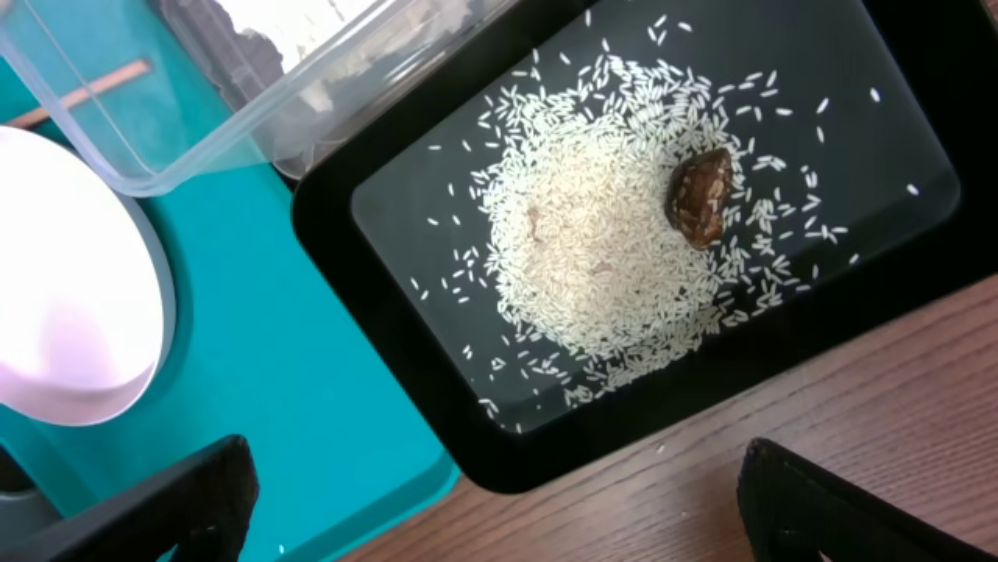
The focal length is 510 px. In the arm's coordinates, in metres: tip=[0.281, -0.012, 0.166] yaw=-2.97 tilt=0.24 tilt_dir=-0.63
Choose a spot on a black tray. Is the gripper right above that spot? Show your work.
Black tray: pixel (927, 266)
Spot straight below the gripper: (554, 264)
Error right in the picture ≈ 0.160 m
Error up in the picture ≈ 0.009 m
Picture right, in the arm's axes = (cos(yaw), sin(yaw)) = (cos(-2.97), sin(-2.97)) = (-0.985, -0.171)
Picture up, in the arm's axes = (-sin(yaw), cos(yaw)) = (0.171, -0.985)
Move = error right × picture right + error up × picture up = 0.160 × (-0.985, -0.171) + 0.009 × (0.171, -0.985) = (-0.156, -0.036) m
New position = tip + move = (0.281, -0.012) + (-0.156, -0.036) = (0.125, -0.048) m
Length of the move = √((-0.156)² + (-0.036)²) = 0.160 m
Lined up (within 0.02 m)? 0.160 ≥ 0.02, so no
